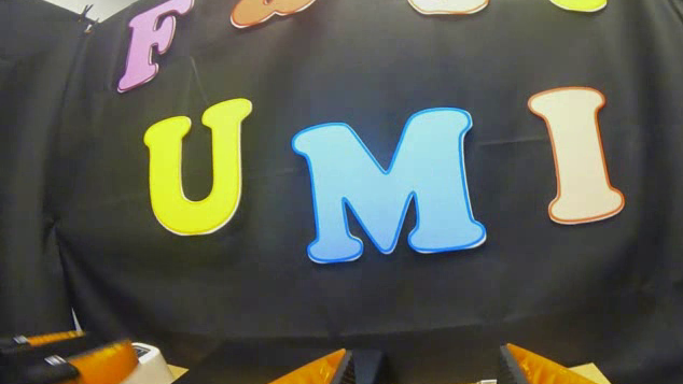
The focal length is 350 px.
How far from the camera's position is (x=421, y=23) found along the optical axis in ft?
2.110

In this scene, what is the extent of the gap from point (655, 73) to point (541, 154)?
384 millimetres

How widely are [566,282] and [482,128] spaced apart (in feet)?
1.258

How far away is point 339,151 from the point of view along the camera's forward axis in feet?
2.210

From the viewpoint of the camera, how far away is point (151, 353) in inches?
24.44

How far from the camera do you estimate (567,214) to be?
547 mm

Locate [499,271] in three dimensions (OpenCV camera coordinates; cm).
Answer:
(29.3, 17.1, 58.6)

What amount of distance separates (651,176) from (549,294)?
35.8 centimetres

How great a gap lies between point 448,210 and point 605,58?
52.0 cm

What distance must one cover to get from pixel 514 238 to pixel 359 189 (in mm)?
313

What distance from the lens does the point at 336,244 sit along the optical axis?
671 millimetres

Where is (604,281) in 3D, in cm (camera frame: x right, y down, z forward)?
(51.7, 20.3, 52.2)

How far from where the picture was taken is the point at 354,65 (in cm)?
67.5

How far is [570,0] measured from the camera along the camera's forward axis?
0.557 m

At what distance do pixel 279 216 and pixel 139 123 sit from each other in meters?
0.514

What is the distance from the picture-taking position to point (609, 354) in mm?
501

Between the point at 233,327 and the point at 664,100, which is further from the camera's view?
the point at 233,327

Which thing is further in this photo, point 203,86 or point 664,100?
point 203,86

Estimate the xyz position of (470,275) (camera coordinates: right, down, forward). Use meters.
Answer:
(0.238, 0.181, 0.601)

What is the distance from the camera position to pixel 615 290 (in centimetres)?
51.5

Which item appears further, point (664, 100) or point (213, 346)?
point (213, 346)
